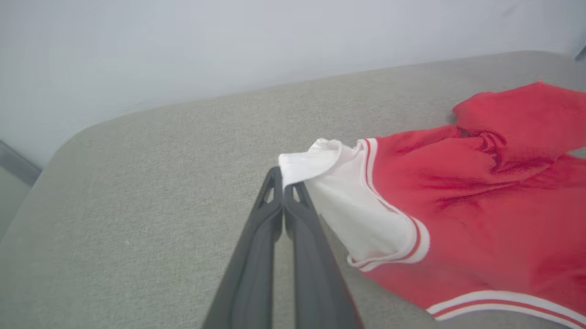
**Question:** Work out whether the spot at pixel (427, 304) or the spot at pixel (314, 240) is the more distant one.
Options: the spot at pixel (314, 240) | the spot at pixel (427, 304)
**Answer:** the spot at pixel (427, 304)

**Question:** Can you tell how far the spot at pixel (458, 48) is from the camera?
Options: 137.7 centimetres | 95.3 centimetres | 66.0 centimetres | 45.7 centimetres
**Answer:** 66.0 centimetres

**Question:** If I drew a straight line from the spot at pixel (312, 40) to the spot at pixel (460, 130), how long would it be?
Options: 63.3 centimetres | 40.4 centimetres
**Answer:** 40.4 centimetres

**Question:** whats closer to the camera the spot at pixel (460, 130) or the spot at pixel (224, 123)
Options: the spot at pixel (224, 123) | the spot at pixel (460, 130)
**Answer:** the spot at pixel (460, 130)

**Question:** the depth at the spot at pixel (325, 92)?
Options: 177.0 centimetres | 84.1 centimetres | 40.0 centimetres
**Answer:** 40.0 centimetres

